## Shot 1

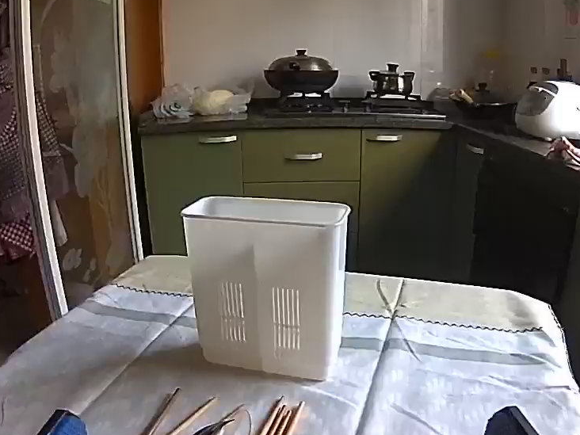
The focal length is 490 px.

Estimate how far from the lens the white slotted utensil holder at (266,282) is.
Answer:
Its depth is about 16.7 in.
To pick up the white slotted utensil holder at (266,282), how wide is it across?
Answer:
Around 5.5 in, I'd say.
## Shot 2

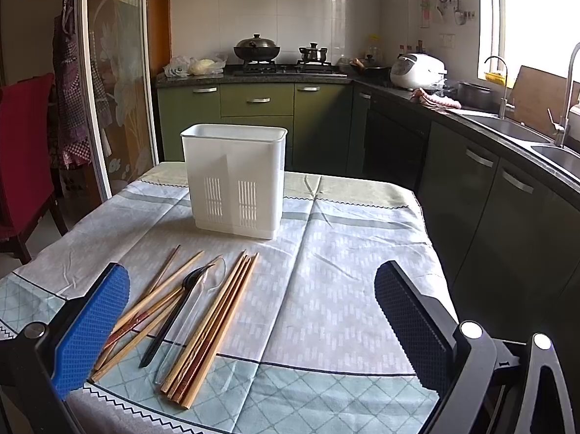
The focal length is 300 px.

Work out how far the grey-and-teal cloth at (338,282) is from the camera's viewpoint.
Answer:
14.2 in.
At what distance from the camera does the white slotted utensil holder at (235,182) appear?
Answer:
I'd say 16.5 in.
